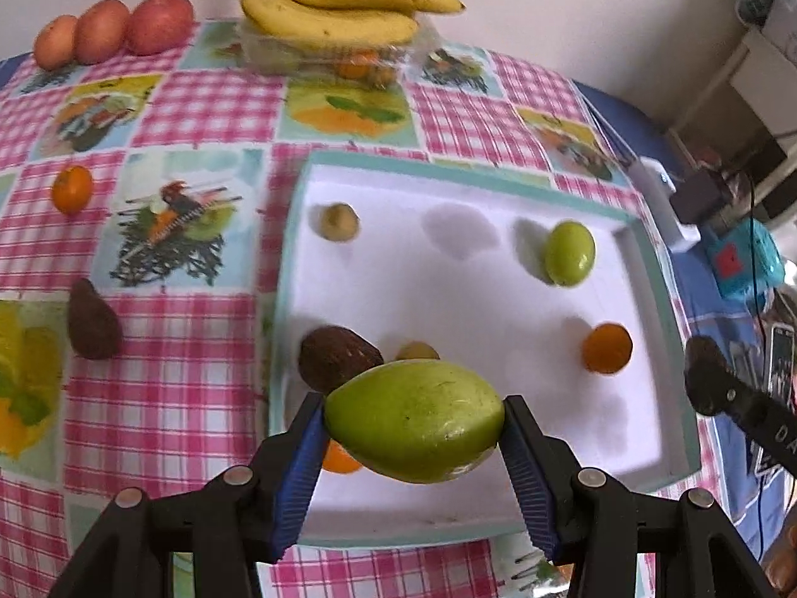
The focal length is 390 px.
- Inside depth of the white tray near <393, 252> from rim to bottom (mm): 22
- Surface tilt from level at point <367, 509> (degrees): 2
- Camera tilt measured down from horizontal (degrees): 61
